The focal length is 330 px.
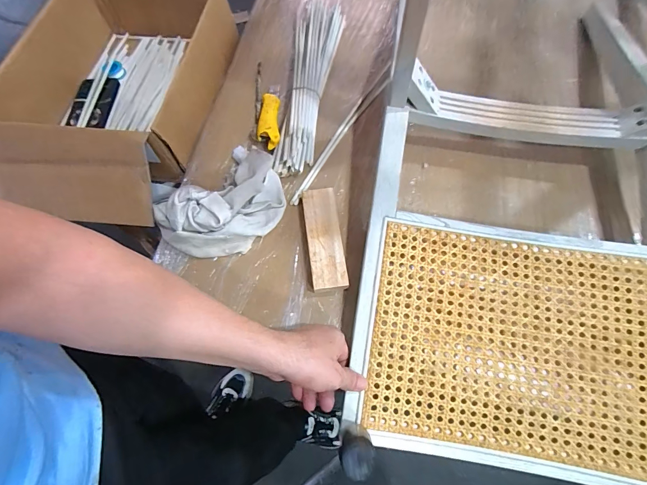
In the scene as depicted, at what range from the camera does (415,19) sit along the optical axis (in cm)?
40.5

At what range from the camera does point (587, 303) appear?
42.6 centimetres

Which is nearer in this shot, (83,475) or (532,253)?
(83,475)

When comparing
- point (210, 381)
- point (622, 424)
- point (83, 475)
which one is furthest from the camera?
point (210, 381)

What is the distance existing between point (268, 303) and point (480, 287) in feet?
0.98

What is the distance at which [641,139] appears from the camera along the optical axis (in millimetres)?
476

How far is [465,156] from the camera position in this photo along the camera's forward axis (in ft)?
1.91

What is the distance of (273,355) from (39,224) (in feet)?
0.75

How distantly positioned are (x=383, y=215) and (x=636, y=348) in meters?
0.36

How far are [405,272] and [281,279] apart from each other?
184mm

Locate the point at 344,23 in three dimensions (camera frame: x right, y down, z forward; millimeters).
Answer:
(47, -485, 725)

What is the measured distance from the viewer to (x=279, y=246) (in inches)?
20.43

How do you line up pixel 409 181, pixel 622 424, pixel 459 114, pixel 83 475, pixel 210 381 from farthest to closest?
1. pixel 210 381
2. pixel 409 181
3. pixel 459 114
4. pixel 622 424
5. pixel 83 475

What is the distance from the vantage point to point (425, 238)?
0.46 metres

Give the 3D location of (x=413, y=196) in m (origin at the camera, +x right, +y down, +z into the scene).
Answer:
(0.152, -0.079, 0.555)

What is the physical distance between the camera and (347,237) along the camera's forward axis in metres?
0.52

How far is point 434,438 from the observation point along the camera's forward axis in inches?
16.27

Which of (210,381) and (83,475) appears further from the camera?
(210,381)

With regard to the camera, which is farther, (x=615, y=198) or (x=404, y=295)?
(x=615, y=198)

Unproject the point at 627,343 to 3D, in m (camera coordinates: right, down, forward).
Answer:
(0.386, 0.128, 0.415)

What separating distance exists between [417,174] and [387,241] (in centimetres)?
17.6

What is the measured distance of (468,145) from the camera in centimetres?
58.6

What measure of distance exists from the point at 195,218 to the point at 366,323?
0.29 metres
